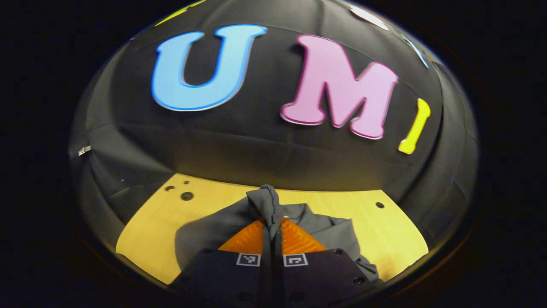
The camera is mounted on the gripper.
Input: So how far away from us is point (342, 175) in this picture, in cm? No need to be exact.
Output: Looks like 47 cm.
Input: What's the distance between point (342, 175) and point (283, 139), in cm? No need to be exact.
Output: 29 cm
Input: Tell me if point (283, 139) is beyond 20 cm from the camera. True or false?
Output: True.
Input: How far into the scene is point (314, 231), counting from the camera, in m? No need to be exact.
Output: 0.34 m.
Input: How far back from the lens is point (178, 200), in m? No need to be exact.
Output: Its depth is about 0.39 m.
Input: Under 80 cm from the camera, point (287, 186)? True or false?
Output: True.
